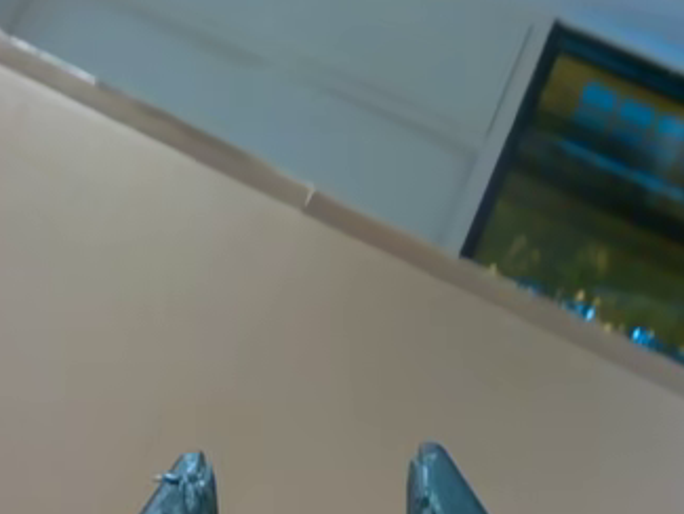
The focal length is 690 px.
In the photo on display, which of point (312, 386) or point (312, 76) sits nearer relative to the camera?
point (312, 386)

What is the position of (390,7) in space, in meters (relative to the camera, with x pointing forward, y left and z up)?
(2.686, -0.191, 0.988)

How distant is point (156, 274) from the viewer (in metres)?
0.78

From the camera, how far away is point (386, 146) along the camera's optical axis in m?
2.64

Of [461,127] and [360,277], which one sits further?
[461,127]

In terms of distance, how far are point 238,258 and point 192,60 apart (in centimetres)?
207.9

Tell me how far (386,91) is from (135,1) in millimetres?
1060

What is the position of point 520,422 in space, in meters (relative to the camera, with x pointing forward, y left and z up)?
(0.801, -0.208, -0.192)

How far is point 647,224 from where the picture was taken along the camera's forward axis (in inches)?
105.37

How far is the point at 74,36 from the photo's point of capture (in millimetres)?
2659

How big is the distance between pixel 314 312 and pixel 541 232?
6.682 feet

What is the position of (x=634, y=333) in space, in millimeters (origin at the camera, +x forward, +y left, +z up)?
(2648, -1127, -296)

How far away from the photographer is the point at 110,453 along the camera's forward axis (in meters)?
0.75

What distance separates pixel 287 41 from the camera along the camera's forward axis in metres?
2.67

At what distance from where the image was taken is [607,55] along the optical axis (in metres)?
2.67

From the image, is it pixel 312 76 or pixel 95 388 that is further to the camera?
pixel 312 76

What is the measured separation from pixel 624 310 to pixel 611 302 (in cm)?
5.9

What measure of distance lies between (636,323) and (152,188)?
7.642 ft

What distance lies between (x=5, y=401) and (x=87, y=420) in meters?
0.09

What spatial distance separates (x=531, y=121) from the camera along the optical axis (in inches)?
105.72

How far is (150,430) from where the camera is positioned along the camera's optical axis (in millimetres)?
758
